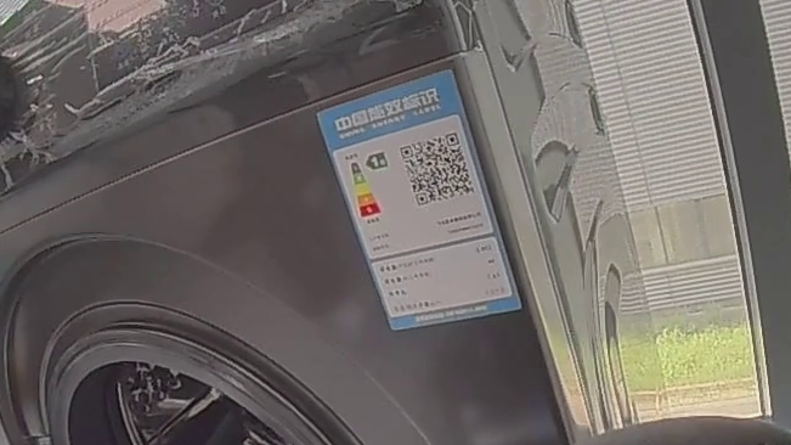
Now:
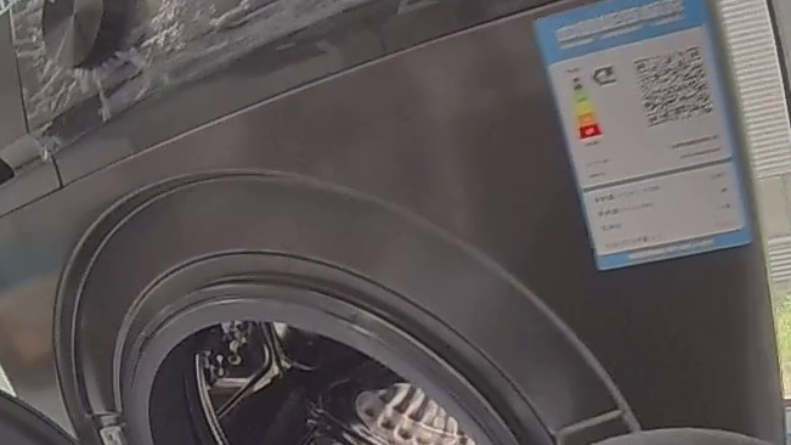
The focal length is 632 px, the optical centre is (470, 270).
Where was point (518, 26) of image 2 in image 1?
[305, 117]
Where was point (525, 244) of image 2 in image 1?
[333, 306]
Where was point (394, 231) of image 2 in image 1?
[233, 291]
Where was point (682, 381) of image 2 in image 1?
[482, 429]
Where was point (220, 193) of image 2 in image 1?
[101, 253]
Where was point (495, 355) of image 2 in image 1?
[328, 399]
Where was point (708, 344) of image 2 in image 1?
[500, 398]
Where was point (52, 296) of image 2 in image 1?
out of view
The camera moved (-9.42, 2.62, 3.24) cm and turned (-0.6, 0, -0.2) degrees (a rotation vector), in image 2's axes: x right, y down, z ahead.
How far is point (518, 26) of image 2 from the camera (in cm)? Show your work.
Same point in image 1: (305, 117)
Lens distortion: too large to triangulate
Depth: about 24.6 cm
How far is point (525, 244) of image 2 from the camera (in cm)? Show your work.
Same point in image 1: (333, 306)
Lens distortion: small
Without the rotation = (333, 306) rotated by (0.6, 0, 0.2) degrees = (333, 299)
Shift in x = 333 - 525 = -192 px
Pixels from centre = 333 - 470 = -137 px
Depth = (focal length * move right - pixels from centre * move ahead) / shift = (632 * (-9.42) - (-137) * 3.24) / (-192) = (-5953.44 - (-443.88)) / (-192) = -5509.56 / (-192) = 28.7 cm
